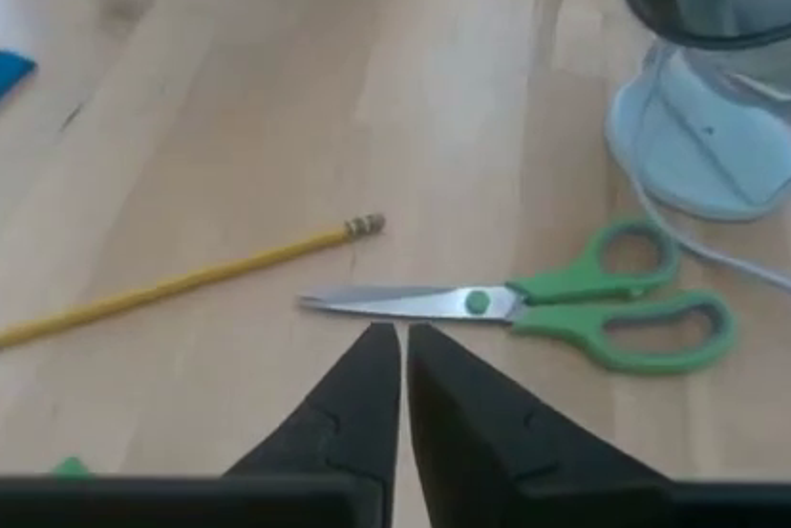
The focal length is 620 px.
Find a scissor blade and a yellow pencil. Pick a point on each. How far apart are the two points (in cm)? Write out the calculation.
Scissor blade: pixel (398, 303), depth ~ 27.6 cm
Yellow pencil: pixel (363, 226), depth ~ 29.5 cm
Gap in the image plane ~ 3.8 cm
Depth gap = 29.5 - 27.6 = 1.9 cm
Total distance = sqrt(gap in the image plane**2 + depth gap**2) = sqrt(3.8**2 + 1.9**2) = 4.2 cm
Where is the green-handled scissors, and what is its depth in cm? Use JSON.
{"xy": [537, 301], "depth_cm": 28.1}
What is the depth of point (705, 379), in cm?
26.9
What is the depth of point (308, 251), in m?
0.290
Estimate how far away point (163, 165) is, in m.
0.312
